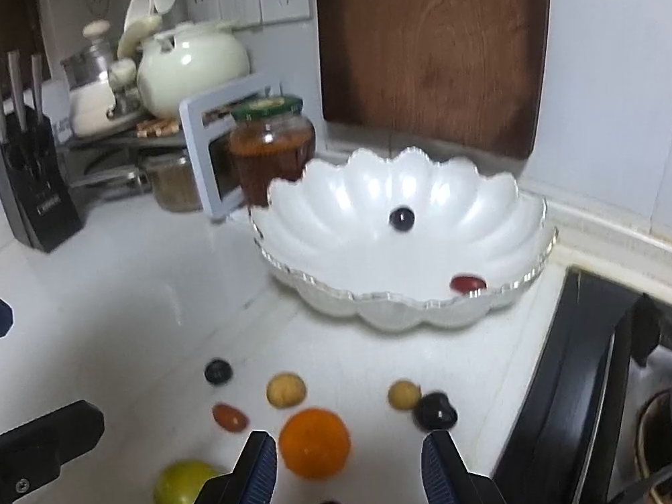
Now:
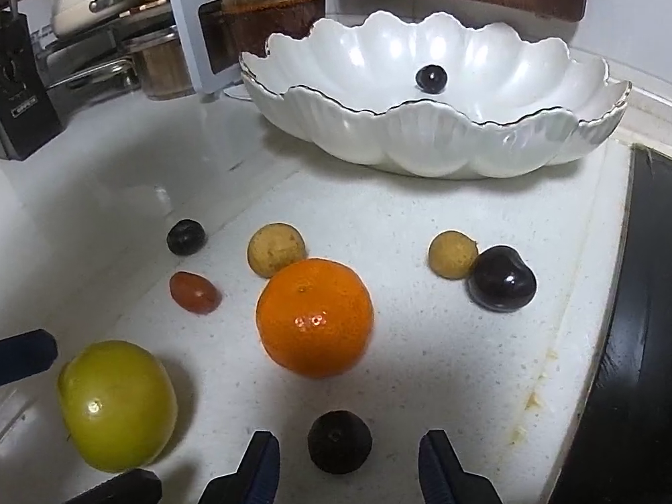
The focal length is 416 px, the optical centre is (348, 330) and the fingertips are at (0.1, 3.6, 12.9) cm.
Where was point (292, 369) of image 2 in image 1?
[301, 474]
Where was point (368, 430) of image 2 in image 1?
out of view
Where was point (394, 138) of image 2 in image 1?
[365, 310]
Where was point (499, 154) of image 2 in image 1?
[443, 314]
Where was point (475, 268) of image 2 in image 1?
[418, 405]
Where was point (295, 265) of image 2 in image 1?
[302, 413]
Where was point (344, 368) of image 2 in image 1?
[333, 474]
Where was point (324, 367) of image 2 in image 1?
[320, 474]
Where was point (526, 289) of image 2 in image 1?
[450, 421]
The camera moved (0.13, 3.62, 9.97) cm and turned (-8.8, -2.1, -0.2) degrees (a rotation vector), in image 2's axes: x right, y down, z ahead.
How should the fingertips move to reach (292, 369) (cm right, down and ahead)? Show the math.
In image 1: (301, 474)
Lens distortion: too large to triangulate
Estimated depth: about 15.4 cm
Right of the camera = (x - centre x) * depth / focal length = (292 - 348) * 15.4 / 416 = -2.1 cm
Down from the camera = (y - centre y) * depth / focal length = (369 - 330) * 15.4 / 416 = 1.4 cm
From the fingertips = (right, down, depth) - fingertips = (-2.1, 1.4, 15.4) - (0.1, 3.6, 12.9) = (-2.2, -2.2, 2.5) cm
Between the fingers? no
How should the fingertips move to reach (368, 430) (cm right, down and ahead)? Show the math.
In image 1: out of view, so can't triangulate
Estimated depth: about 14.0 cm
Right of the camera = (x - centre x) * depth / focal length = (368 - 348) * 14.0 / 416 = 0.7 cm
Down from the camera = (y - centre y) * depth / focal length = (430 - 330) * 14.0 / 416 = 3.4 cm
From the fingertips = (right, down, depth) - fingertips = (0.7, 3.4, 14.0) - (0.1, 3.6, 12.9) = (0.6, -0.2, 1.1) cm
Between the fingers? maybe
